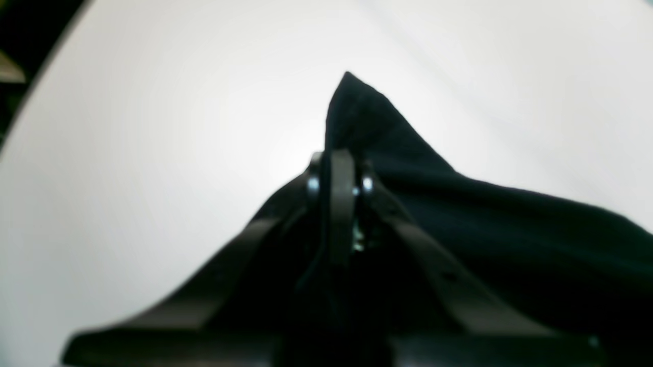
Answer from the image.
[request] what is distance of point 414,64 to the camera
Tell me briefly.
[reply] The depth is 0.229 metres.
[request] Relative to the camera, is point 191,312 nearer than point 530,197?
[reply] yes
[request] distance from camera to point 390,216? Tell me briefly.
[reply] That's 0.087 metres.
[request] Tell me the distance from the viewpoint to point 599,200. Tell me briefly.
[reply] Estimated at 0.186 metres.
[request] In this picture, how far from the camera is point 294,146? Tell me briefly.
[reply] Around 0.210 metres.
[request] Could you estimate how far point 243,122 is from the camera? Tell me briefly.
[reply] It's roughly 0.218 metres from the lens.
